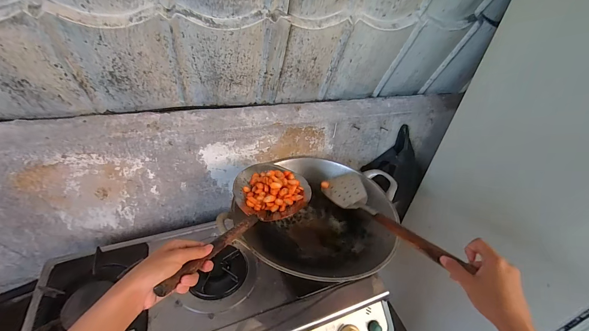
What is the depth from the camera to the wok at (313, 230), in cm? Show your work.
Opposite edges: (240, 239), (398, 239)
Physical span across the line of sight ≈ 39.4 cm
Span in the image = 398 - 240 = 158 px
Focal length ≈ 270 px
Depth = focal length * physical span / span in the image = 270 * 39.4 / 158 = 67.3 cm
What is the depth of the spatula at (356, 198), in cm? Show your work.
Opposite edges: (344, 173), (475, 274)
Physical span across the line of sight ≈ 33.1 cm
Span in the image = sqrt((475 - 344)^2 + (274 - 173)^2) = 165 px
Depth = focal length * physical span / span in the image = 270 * 33.1 / 165 = 54.2 cm
